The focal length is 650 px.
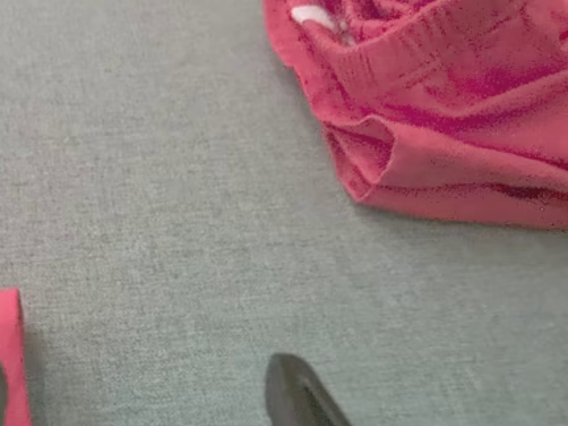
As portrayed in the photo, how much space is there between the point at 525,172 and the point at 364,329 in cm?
6.5

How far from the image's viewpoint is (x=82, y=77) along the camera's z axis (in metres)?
0.260

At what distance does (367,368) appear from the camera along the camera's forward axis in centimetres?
18.4

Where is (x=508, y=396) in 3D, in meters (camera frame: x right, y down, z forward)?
(0.059, 0.049, 0.185)

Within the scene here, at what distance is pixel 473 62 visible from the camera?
0.212m

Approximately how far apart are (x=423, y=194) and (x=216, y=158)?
68 mm

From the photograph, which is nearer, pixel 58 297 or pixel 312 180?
pixel 58 297

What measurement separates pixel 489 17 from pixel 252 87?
92 millimetres

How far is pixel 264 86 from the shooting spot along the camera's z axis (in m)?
0.269

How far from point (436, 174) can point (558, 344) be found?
0.059 metres

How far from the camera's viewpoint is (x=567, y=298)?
214 mm

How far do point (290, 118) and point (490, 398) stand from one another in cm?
12.4

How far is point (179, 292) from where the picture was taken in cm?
19.0

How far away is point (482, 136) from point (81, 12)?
18.6cm

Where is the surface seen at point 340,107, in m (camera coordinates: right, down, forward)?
(0.018, -0.035, 0.243)

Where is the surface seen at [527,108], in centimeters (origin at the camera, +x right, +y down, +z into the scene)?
(6.9, -2.9, 22.0)

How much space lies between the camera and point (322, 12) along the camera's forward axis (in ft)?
0.929

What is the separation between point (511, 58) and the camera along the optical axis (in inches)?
8.42

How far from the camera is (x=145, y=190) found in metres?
0.217

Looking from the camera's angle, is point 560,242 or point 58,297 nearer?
point 58,297

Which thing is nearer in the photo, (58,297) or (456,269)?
(58,297)
